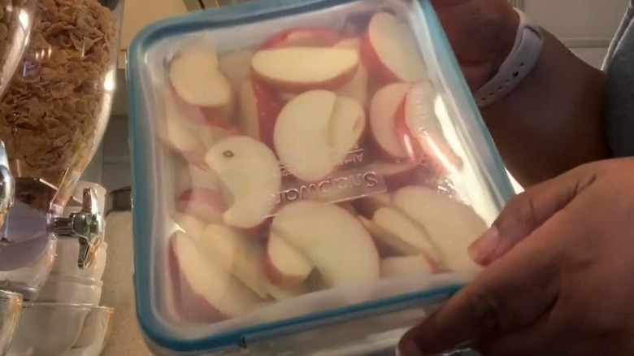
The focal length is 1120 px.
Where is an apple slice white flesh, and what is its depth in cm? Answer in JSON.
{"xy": [305, 67], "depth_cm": 64.4}
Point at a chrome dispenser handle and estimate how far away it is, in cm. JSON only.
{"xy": [83, 227], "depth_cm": 71.6}
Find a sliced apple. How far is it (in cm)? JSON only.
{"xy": [330, 242], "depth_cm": 56.5}
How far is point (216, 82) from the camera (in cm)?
64.4
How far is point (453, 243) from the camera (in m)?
0.563
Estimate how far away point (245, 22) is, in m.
0.686
